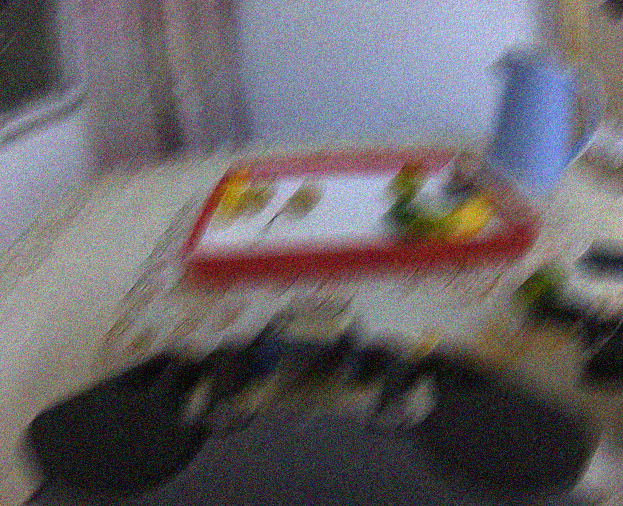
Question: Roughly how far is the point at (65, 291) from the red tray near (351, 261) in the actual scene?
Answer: I get 11.5 inches.

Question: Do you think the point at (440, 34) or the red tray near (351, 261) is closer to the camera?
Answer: The red tray near (351, 261) is the nearer one.

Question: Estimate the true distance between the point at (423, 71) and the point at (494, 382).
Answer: The distance is about 44.9 inches.

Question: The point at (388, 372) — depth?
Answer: Roughly 3.1 inches.

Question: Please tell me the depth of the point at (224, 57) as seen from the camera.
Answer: 34.8 inches from the camera.

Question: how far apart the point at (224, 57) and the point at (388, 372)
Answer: Best guess: 46.7 inches.

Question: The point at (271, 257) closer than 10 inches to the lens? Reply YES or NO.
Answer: YES.

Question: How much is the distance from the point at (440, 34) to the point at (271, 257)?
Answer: Straight line: 42.4 inches.

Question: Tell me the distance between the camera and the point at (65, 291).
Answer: 9.0 inches, roughly.

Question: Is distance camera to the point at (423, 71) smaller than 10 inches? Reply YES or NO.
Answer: NO.

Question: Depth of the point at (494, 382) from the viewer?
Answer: Its depth is about 2.6 inches.

